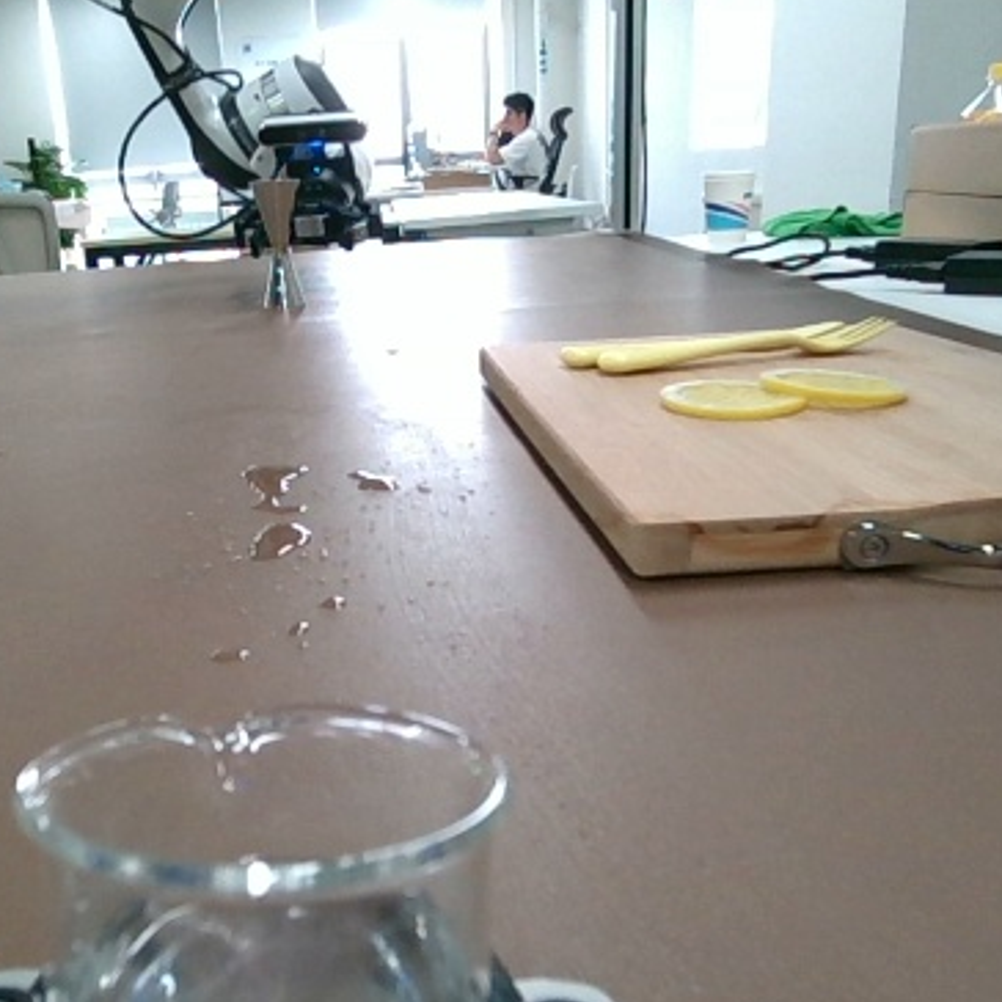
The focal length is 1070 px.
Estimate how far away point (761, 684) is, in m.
0.251
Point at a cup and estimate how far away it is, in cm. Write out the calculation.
Location: (268, 975)
Edges: (59, 951), (488, 951)
Span in the image = 488 - 59 = 429 px
Actual span ≈ 5.1 cm
Depth = focal length · actual span / span in the image = 1070 · 5.1 / 429 = 12.7 cm
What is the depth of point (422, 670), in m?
0.270
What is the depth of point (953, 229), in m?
1.070
